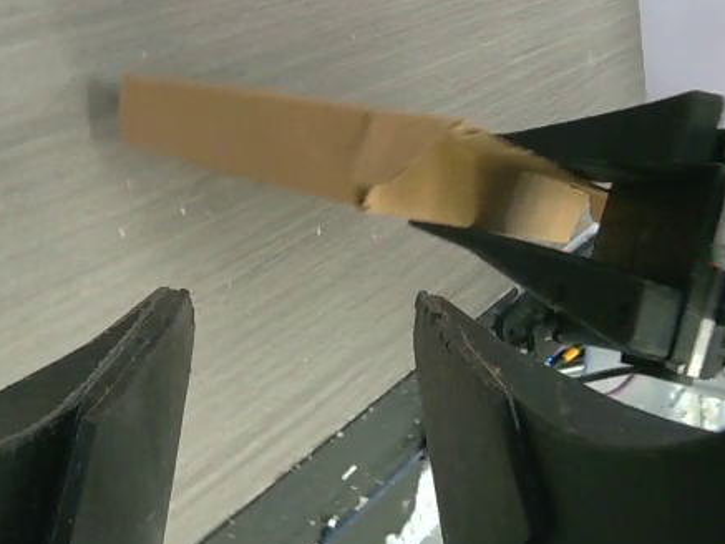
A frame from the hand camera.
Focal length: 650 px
How far away from the viewer does the surface at (264, 435) sit? Answer in centimetres. No need to be exact. Digits only.
Answer: 38
How far away from the viewer does the surface at (102, 514) sit? Answer in centimetres. No need to be exact. Digits only.
Answer: 9
How far away from the viewer does the surface at (589, 171) sit? Answer in centimetres. No need to be exact. Digits only.
Answer: 24
How far away from the viewer does the surface at (548, 317) sit? Answer in centimetres. No need to be exact. Digits only.
Answer: 59
How far away from the viewer does the surface at (279, 163) sit? Answer in centimetres. No need to be exact. Digits only.
Answer: 22
How far away from the viewer does the surface at (380, 286) sit? Answer in centimetres. No need to be exact. Digits only.
Answer: 44
I need the actual distance from the surface at (589, 171) to the surface at (158, 306), not the on-screen one. Answer in centimetres. No need to be exact. Digits only.
Answer: 17
